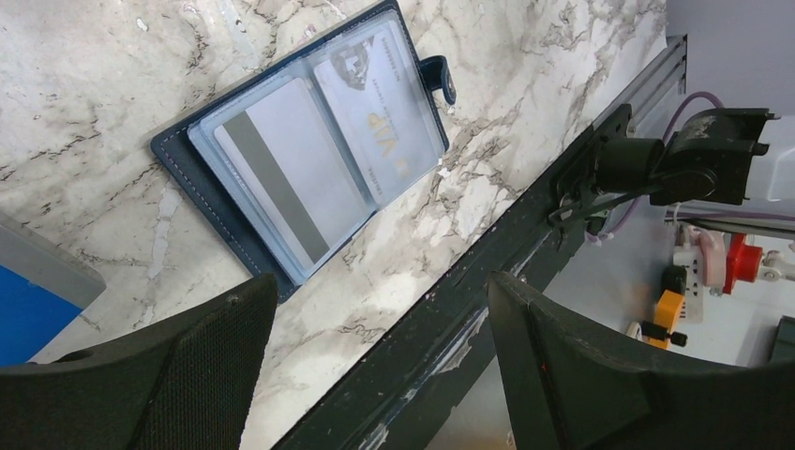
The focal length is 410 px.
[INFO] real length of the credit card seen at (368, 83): 8.9 cm
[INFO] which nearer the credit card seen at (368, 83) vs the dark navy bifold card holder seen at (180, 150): the dark navy bifold card holder
